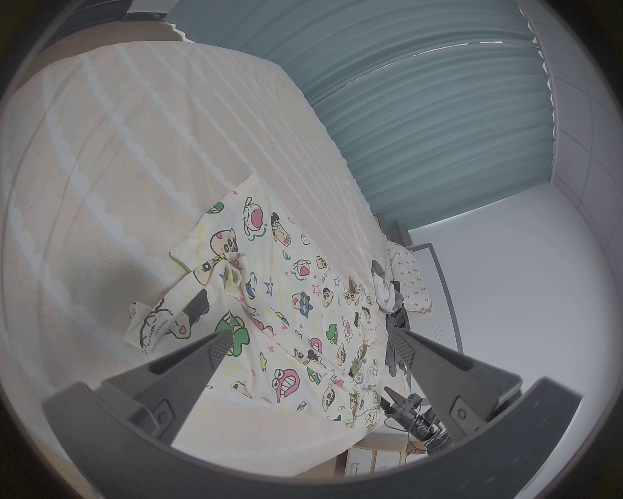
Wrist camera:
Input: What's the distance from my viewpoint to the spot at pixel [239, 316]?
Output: 171 millimeters
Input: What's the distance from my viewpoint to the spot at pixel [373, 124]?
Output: 1080 millimeters
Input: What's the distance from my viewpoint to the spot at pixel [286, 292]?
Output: 264 millimeters
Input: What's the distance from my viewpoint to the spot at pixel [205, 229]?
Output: 175 millimeters
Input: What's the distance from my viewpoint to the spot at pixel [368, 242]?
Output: 855 millimeters
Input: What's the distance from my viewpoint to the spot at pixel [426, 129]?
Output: 1005 millimeters
